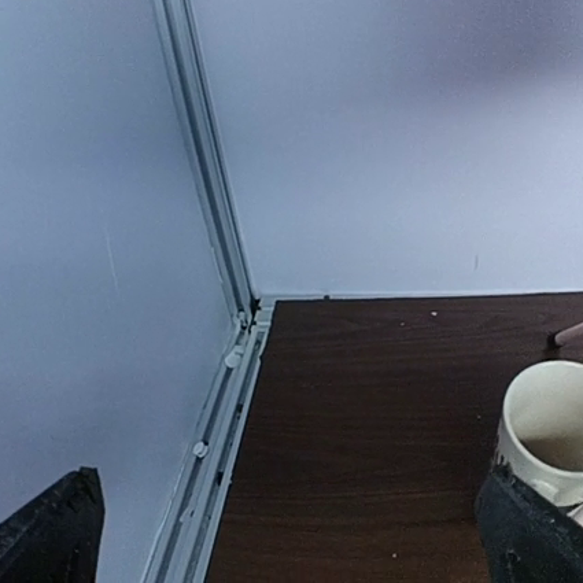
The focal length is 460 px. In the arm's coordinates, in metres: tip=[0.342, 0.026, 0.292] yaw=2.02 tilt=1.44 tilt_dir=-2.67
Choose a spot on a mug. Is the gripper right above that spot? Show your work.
Mug: pixel (567, 425)
Going straight down, the gripper lands: below the image
Offset right in the image: about 0.181 m
Offset up in the image: about 0.130 m
Image right, in the arm's axes = (cos(yaw), sin(yaw)) = (cos(2.02), sin(2.02)) = (-0.434, 0.901)
Image up, in the arm's axes = (-sin(yaw), cos(yaw)) = (-0.901, -0.434)
Move = offset right * image right + offset up * image up = 0.181 * (-0.434, 0.901) + 0.130 * (-0.901, -0.434) = (-0.196, 0.107) m
Goal = tip + move = (0.342, 0.026) + (-0.196, 0.107) = (0.146, 0.133) m
Distance to move = sqrt((-0.196)^2 + 0.107^2) = 0.223 m
Lined up (within 0.02 m)? 0.223 >= 0.02, so no
